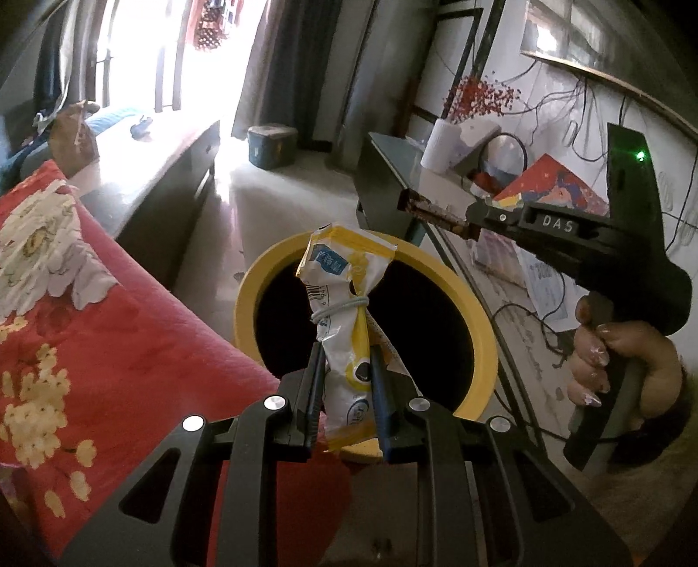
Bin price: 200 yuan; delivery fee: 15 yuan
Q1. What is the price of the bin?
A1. The bin costs 200 yuan.

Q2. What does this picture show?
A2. A black gripper holds a crumpled yellow and white wrapper over a round bin with a yellow rim, while a hand holds another black device at the right.

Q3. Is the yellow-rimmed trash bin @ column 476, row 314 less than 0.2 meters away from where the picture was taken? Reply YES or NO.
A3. NO

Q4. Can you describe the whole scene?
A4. In a home room, a black gripper holds a yellow and white wrapper above a yellow-rimmed bin, next to a red floral fabric surface on the left. On the right, a hand grips a black device marked DAS, near a cluttered cabinet with red decorative sprigs and loose cables. Bright light comes in at the back, where there are dark curtains.

